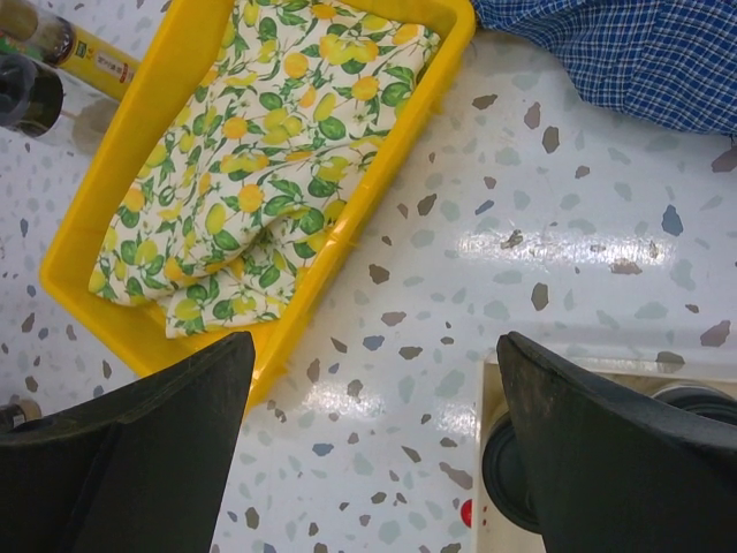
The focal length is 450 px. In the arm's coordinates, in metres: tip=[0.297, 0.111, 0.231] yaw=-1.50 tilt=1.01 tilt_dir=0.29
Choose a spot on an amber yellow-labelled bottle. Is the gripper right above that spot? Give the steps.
Amber yellow-labelled bottle: at (73, 51)
Where the gripper would land: (464, 331)
Error right in the image ~ -0.292 m
Error up in the image ~ 0.222 m
Image right, in the arm's axes = (cos(yaw), sin(yaw)) = (cos(-1.50), sin(-1.50)) = (0.071, -0.997)
Image up, in the arm's axes = (-sin(yaw), cos(yaw)) = (0.997, 0.071)
Move = error right * image right + error up * image up = -0.292 * (0.071, -0.997) + 0.222 * (0.997, 0.071) = (0.201, 0.307) m
Goal = tip + move = (0.297, 0.111) + (0.201, 0.307) = (0.498, 0.418) m
Length of the move = sqrt(0.201**2 + 0.307**2) = 0.367 m
Lined up (within 0.02 m)? 0.367 >= 0.02, so no
